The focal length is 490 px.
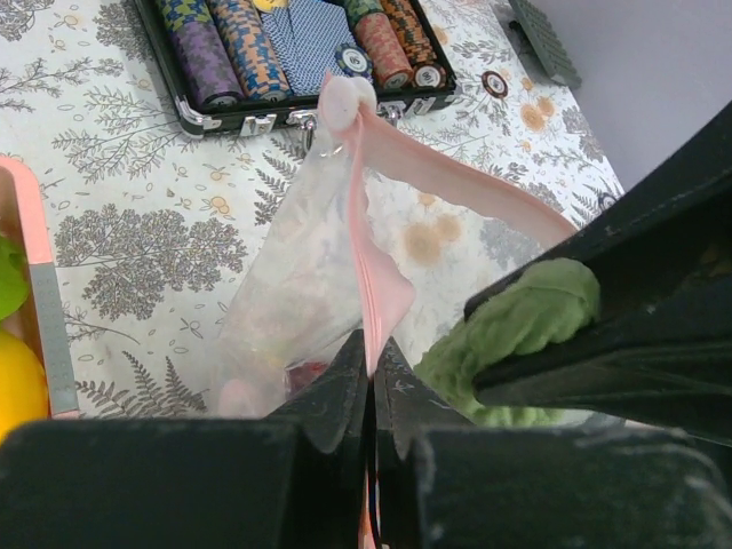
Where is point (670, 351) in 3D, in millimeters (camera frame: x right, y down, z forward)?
(59, 15, 92)

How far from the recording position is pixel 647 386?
11.6 centimetres

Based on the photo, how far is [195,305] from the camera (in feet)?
1.220

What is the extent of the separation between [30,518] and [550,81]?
765 mm

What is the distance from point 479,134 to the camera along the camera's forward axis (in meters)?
0.578

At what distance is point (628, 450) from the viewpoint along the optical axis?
3.2cm

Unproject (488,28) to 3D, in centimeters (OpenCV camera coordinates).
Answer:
(16.6, -33.3, 65.9)

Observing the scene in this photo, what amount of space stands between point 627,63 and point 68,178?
69.0 centimetres

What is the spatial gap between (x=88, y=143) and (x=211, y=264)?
128 millimetres

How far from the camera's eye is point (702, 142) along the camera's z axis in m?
0.096

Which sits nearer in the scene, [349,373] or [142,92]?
[349,373]

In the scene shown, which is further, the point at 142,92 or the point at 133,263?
the point at 142,92

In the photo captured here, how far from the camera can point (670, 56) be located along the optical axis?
0.620m

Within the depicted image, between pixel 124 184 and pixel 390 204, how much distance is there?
0.235 meters

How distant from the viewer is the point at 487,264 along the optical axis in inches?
20.34

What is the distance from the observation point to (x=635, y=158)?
27.37 inches
